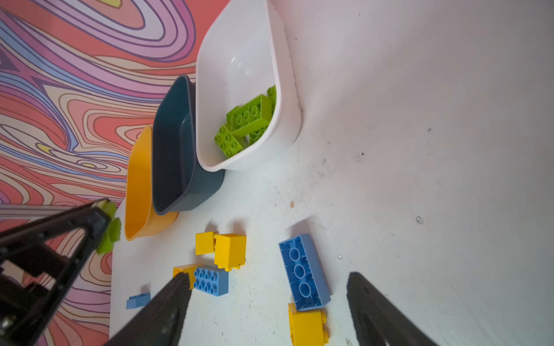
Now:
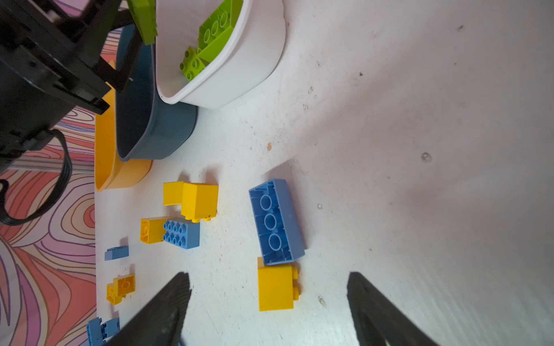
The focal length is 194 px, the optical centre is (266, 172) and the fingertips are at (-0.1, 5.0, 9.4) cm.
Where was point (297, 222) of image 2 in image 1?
[322, 271]
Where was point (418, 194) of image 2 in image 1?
[418, 249]
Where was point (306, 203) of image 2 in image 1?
[328, 253]
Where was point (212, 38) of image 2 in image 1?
[244, 122]
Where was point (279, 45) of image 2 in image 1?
[297, 126]
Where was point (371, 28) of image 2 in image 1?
[366, 122]
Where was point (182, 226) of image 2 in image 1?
[214, 274]
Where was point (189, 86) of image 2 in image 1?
[231, 159]
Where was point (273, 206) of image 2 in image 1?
[301, 257]
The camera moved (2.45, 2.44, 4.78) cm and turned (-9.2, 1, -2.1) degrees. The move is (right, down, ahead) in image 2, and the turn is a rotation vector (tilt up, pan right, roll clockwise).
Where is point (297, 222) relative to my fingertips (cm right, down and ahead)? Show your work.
Match in image 1: (322, 271)
Lens distortion: small
Corrected for the turn = (322, 271) rotated by (9.2, -1, 2.1) degrees = (312, 236)
Disparity in x = 312 - 297 = 15 px
Pixels from centre = 312 - 266 = 46 px
Depth = (focal length * move right - pixels from centre * move ahead) / disparity = (194 * 2.45 - 46 * 4.78) / 15 = (475.3 - 219.88) / 15 = 255.42 / 15 = 17.0 cm
Right of the camera ≈ 2.8 cm
Down from the camera ≈ 4.1 cm
Offset = (right, down, depth) - fingertips = (2.8, 4.1, 17.0) - (-0.1, 5.0, 9.4) = (2.9, -0.9, 7.6) cm
Between the fingers? no
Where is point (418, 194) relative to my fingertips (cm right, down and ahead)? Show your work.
Match in image 1: (418, 249)
Lens distortion: small, but non-square pixels can throw off triangulation
Estimated depth ≈ 12.2 cm
Right of the camera = (x - centre x) * depth / focal length = (418 - 266) * 12.2 / 194 = 9.6 cm
Down from the camera = (y - centre y) * depth / focal length = (194 - 172) * 12.2 / 194 = 1.4 cm
Offset = (right, down, depth) - fingertips = (9.6, 1.4, 12.2) - (-0.1, 5.0, 9.4) = (9.7, -3.6, 2.8) cm
Between the fingers? no
